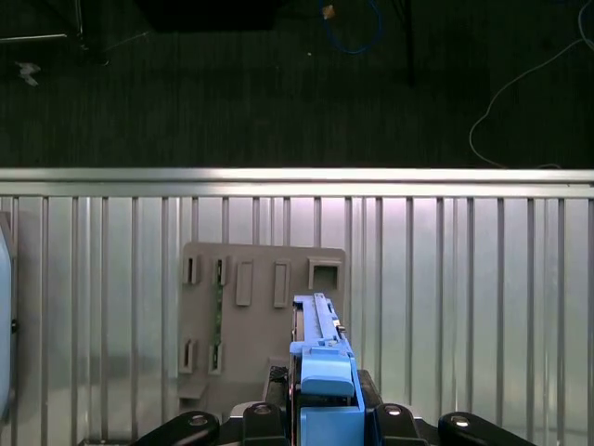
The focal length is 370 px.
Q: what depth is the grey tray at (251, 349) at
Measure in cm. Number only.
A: 46.5
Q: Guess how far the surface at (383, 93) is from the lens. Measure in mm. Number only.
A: 1288
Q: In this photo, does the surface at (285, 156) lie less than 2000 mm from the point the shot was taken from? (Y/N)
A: Y.
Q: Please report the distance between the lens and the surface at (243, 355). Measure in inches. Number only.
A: 18.3
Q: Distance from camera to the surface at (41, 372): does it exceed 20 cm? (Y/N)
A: Y.
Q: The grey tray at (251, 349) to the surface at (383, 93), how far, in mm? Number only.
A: 1097
